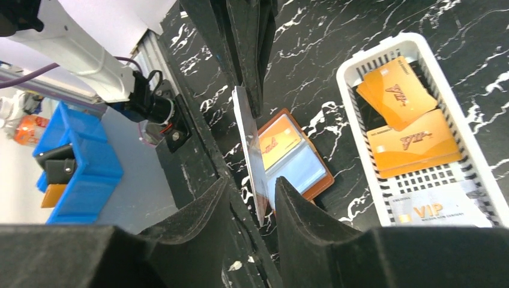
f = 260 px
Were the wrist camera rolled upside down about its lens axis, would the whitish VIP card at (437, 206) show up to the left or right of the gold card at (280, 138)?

left

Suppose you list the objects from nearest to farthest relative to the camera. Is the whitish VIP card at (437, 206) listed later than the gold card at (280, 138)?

no

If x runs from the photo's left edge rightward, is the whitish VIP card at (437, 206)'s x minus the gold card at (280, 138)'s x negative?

no

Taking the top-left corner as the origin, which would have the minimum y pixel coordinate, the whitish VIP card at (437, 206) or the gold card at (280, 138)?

the gold card

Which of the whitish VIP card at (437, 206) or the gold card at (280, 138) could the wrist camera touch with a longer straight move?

the gold card

